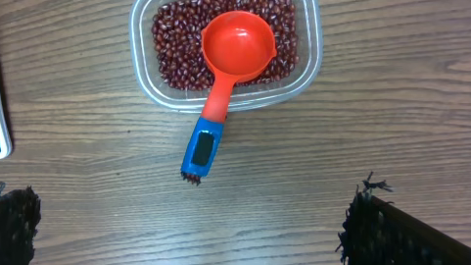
Input: Is the tub @ (139, 32) inside 30 cm of the manipulator's finger tips?
Output: Yep
